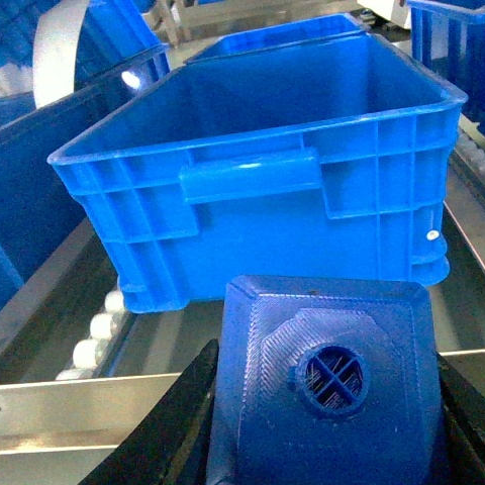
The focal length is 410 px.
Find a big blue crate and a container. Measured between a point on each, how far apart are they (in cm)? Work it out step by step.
Big blue crate: at (291, 161), depth ≈ 28.0 cm
Container: at (448, 29), depth ≈ 73.1 cm
Offset in the image plane ≈ 44.5 cm
Depth offset = 73.1 − 28.0 = 45.1 cm
Distance = √(offset in the image plane² + depth offset²) = √(44.5² + 45.1²) = 63.4 cm
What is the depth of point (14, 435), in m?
0.354
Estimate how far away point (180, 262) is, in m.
0.357
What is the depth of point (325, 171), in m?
0.298
